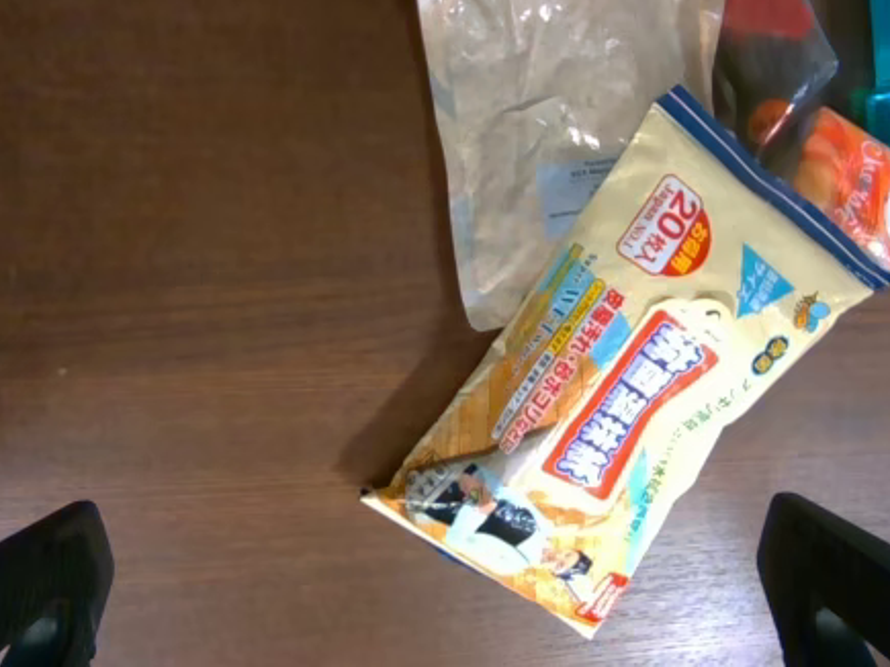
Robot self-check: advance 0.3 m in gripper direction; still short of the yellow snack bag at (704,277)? no
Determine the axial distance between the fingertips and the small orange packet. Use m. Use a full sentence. The approach depth from the fingertips to the small orange packet is about 0.233 m.
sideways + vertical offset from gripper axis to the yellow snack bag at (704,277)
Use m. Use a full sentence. It's 0.110 m right and 0.040 m down in the gripper's frame.
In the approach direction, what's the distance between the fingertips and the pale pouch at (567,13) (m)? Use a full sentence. The remaining forward travel before the fingers are even with the pale pouch at (567,13) is 0.240 m.
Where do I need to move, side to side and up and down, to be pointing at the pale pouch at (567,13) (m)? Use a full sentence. In its own frame, the gripper should go toward the pale pouch at (567,13) by 0.056 m right and 0.058 m up.
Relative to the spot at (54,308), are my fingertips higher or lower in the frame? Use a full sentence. The fingertips are lower in the frame.
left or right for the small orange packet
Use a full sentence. The small orange packet is positioned to the gripper's right.
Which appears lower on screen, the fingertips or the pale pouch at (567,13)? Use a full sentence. The fingertips are lower in the frame.
